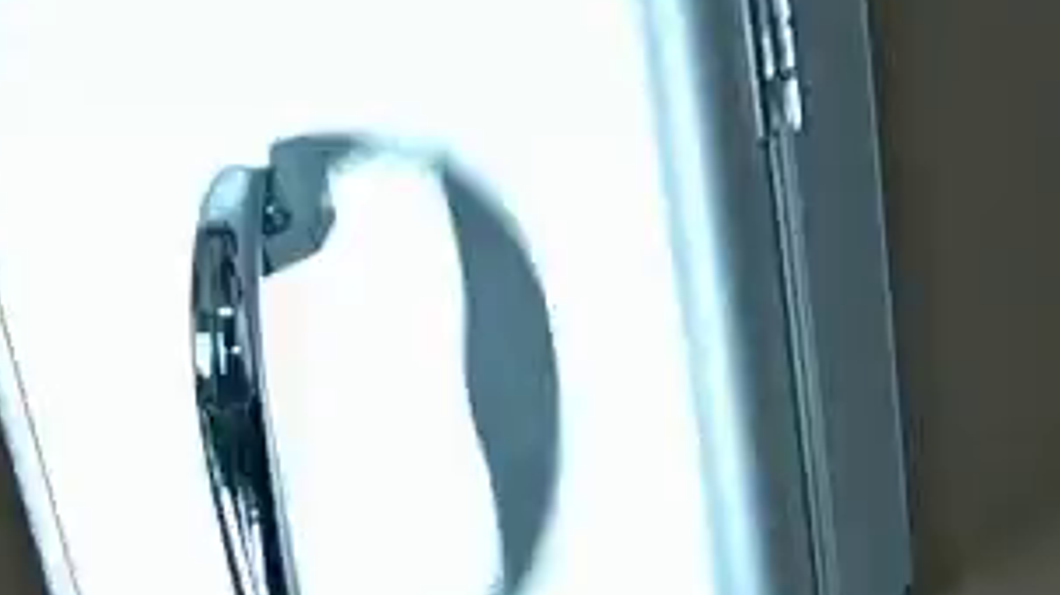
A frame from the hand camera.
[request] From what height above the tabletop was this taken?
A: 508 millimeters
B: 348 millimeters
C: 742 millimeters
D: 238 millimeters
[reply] B
